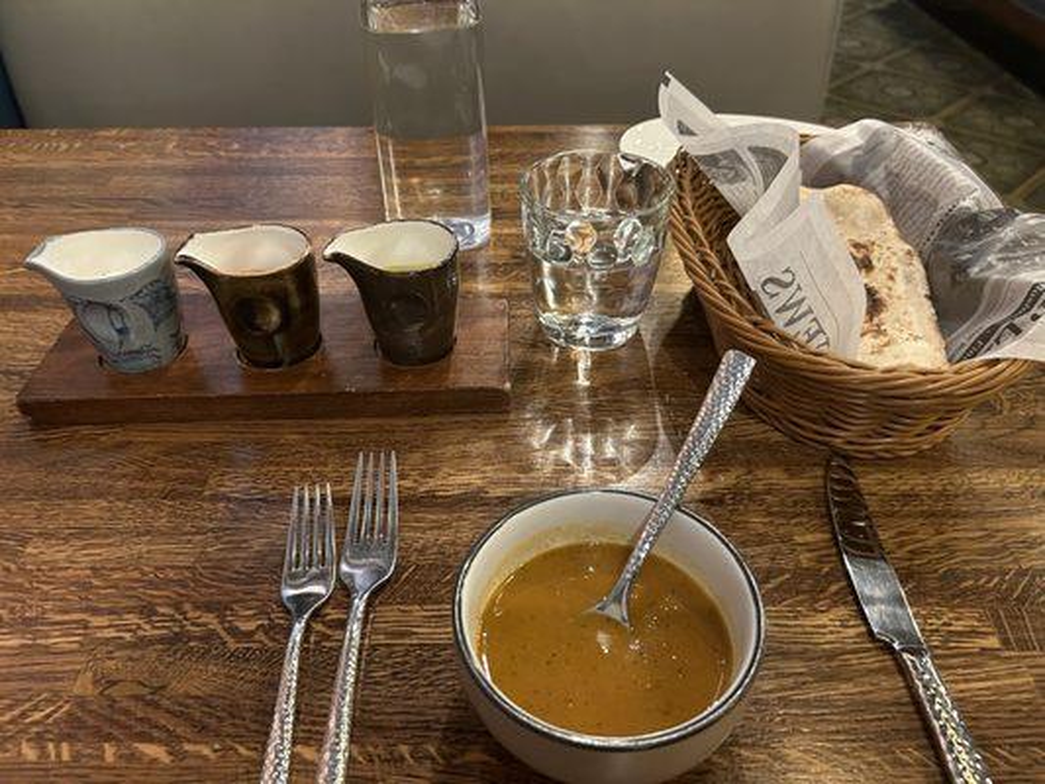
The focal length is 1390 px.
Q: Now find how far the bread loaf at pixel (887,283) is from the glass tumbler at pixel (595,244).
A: Roughly 157 millimeters.
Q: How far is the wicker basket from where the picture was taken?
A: 643 millimeters, roughly.
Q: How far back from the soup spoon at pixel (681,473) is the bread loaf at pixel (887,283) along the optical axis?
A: Something like 140 millimeters.
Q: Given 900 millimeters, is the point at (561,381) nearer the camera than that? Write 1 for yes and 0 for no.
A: 1
